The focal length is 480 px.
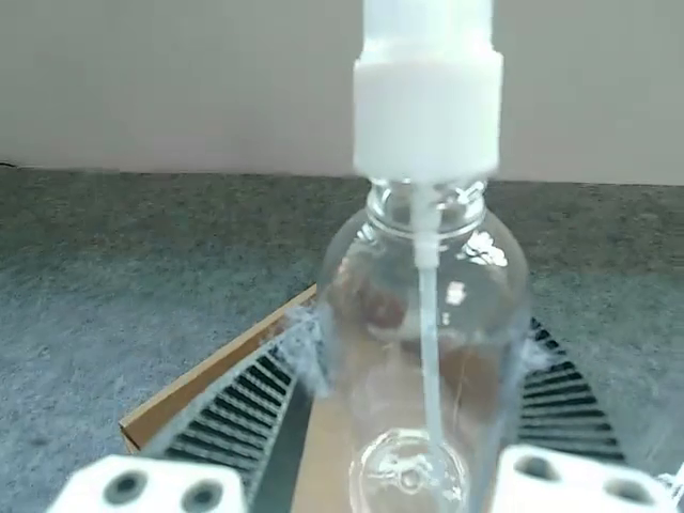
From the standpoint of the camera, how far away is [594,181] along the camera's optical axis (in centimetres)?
39.2

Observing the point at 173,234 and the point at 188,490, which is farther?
the point at 173,234

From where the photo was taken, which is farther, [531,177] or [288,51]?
[531,177]

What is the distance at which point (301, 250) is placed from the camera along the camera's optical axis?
0.361 m

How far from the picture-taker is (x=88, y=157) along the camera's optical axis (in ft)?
1.513

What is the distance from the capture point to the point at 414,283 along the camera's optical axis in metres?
0.097

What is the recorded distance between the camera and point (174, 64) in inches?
14.97

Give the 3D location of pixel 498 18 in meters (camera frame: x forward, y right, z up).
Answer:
(0.321, 0.104, 0.157)

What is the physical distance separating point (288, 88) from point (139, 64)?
0.396ft

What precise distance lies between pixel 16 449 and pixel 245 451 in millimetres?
252

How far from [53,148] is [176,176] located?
123mm

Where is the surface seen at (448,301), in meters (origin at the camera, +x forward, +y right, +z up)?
(0.096, 0.021, -0.009)

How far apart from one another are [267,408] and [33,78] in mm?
436

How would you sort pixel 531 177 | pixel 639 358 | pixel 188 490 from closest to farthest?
pixel 188 490
pixel 639 358
pixel 531 177

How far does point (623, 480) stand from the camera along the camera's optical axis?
0.067 m

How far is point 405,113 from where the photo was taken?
0.076 meters

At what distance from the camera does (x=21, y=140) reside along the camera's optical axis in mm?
460
